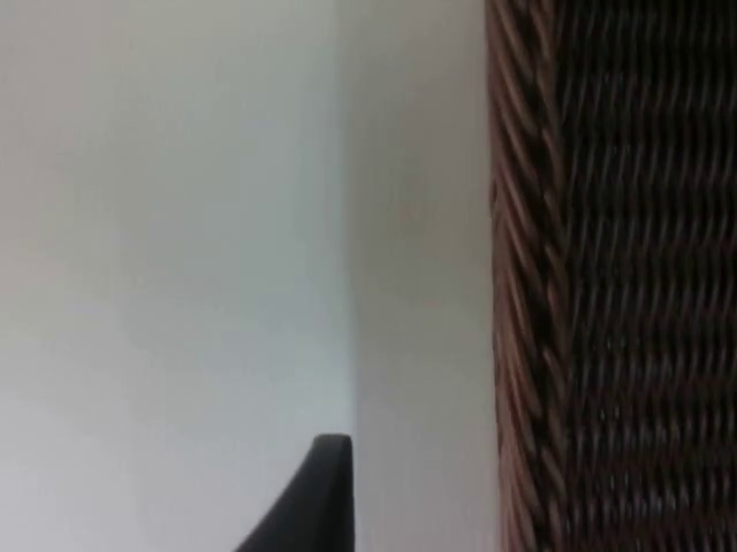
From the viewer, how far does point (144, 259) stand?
20.9 cm

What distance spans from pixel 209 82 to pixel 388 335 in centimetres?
9.5

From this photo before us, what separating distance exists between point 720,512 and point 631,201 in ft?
0.374

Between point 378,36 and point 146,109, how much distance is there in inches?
2.96

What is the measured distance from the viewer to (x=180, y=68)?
21.1 cm

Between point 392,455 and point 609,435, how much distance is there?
7.5 cm

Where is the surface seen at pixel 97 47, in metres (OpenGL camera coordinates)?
(-0.079, 0.069, -0.205)

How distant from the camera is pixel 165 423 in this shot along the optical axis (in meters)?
0.211

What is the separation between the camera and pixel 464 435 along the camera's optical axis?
0.769ft

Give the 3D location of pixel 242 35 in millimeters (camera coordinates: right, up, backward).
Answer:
(-39, 77, -215)

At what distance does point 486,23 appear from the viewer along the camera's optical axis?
232mm

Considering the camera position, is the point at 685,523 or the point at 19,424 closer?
the point at 19,424

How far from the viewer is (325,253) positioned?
0.222m

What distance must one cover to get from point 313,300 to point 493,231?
6.4 centimetres

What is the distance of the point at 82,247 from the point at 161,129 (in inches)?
1.63

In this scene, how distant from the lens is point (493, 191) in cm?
23.5

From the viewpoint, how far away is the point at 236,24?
0.215 m

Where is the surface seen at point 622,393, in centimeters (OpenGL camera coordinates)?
(8.4, -3.6, -24.0)

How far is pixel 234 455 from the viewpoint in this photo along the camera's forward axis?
216mm
